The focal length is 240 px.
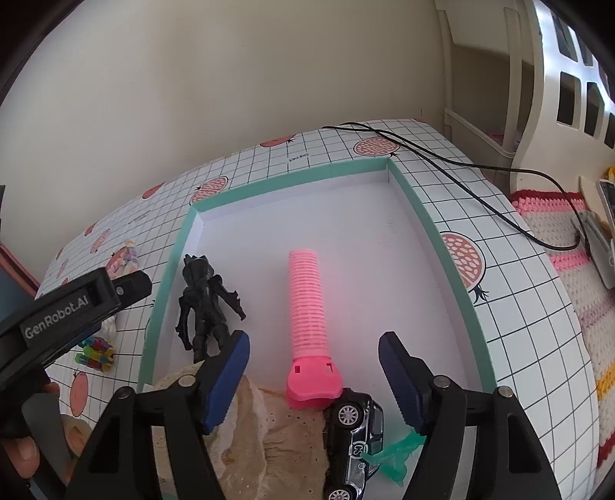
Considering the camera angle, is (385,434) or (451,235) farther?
(451,235)

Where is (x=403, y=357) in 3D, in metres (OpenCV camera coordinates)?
(0.037, 0.034, 0.086)

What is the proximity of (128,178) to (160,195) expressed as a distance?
20.6 centimetres

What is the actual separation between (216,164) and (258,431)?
0.43 metres

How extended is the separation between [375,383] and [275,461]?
7.7 centimetres

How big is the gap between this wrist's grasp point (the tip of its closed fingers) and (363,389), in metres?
0.05

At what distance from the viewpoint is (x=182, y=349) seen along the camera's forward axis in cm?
17.3

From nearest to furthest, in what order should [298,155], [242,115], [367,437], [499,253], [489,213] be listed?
1. [367,437]
2. [499,253]
3. [489,213]
4. [298,155]
5. [242,115]

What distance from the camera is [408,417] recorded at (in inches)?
2.73

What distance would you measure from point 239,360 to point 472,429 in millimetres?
143

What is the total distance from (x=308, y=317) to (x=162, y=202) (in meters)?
0.38

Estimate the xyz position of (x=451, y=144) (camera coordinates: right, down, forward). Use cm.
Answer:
(21.3, -19.4, 27.7)

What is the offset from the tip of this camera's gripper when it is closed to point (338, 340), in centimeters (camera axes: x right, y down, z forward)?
(1.7, 1.0, 2.4)

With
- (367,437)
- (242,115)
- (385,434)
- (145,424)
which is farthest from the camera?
(242,115)

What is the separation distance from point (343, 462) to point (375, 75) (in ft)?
1.76

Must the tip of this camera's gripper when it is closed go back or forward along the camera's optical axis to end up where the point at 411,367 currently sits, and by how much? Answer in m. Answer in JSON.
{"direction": "back", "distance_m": 0.050}

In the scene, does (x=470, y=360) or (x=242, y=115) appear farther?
(x=242, y=115)

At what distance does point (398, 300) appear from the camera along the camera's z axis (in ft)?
0.53

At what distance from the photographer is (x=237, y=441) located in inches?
3.43

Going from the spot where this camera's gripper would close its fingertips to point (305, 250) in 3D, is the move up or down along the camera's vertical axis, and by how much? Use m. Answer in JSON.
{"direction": "up", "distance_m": 0.051}

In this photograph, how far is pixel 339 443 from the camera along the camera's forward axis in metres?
0.09

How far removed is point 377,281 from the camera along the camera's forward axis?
0.17 m

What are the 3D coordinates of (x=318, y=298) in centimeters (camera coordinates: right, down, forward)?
(0.4, 1.7, 14.6)

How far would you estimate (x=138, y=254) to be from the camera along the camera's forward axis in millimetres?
282

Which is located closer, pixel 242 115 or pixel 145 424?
pixel 145 424

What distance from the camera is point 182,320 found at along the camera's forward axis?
16.4cm

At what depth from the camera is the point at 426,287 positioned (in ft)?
0.53
